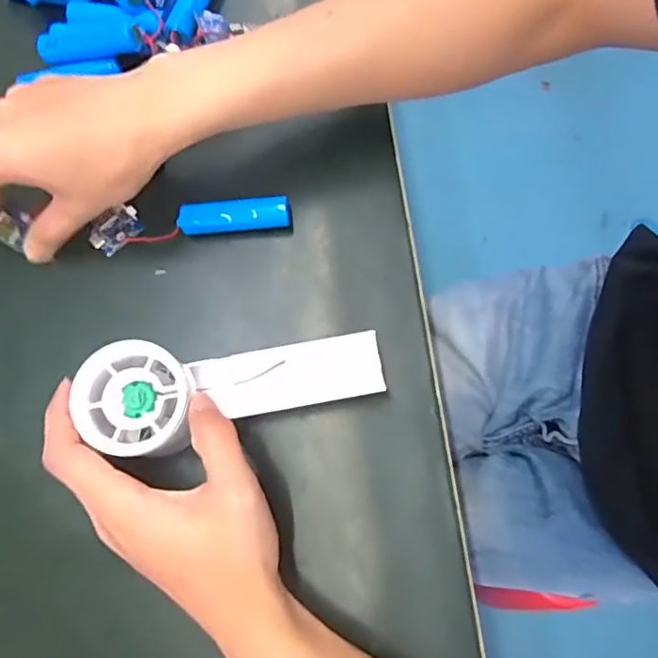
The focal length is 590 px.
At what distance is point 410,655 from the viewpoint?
0.319 metres

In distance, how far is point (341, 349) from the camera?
33.5cm

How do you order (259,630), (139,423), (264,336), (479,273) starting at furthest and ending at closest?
1. (479,273)
2. (264,336)
3. (139,423)
4. (259,630)

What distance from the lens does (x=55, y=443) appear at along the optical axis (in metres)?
0.296

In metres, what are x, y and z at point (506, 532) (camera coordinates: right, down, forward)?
(0.145, 0.166, 0.476)

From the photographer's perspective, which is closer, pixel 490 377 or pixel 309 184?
pixel 309 184

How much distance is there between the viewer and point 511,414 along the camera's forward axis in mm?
479

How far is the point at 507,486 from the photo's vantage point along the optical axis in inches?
18.83

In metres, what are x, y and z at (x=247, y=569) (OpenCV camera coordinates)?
(-0.037, 0.112, 0.280)

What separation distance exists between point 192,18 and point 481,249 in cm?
85.3

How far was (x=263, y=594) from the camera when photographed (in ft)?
0.922

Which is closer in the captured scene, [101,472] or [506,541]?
[101,472]

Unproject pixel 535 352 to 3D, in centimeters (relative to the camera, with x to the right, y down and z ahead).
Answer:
(16.8, 2.0, 47.3)

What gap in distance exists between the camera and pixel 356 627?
12.84 inches

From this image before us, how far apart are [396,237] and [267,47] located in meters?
0.130

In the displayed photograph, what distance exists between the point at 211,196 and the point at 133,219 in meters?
0.051

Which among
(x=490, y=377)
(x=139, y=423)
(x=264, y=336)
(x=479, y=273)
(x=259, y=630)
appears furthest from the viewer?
(x=479, y=273)

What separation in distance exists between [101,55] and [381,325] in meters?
0.251

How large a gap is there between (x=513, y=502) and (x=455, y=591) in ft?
0.510

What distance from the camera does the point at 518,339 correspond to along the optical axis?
0.476 m

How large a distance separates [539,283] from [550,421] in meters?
0.120

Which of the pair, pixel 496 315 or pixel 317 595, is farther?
pixel 496 315

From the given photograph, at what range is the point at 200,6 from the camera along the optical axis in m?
0.406
